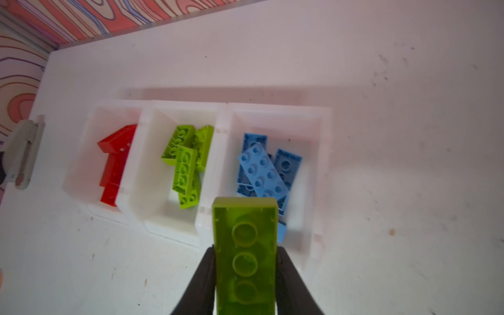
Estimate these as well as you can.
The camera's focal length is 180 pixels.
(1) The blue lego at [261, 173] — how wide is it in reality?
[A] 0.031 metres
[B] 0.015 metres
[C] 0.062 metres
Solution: [A]
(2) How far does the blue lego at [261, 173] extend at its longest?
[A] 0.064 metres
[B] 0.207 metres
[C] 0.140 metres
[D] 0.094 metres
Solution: [A]
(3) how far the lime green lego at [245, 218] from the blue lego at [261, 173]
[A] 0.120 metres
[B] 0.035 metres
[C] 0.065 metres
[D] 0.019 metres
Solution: [A]
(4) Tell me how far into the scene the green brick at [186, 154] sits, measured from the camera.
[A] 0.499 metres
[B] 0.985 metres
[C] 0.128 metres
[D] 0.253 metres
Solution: [D]
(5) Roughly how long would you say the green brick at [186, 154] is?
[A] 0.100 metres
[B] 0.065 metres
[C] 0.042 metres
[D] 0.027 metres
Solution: [B]
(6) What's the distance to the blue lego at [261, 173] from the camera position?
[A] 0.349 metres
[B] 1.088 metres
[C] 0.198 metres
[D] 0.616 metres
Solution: [C]
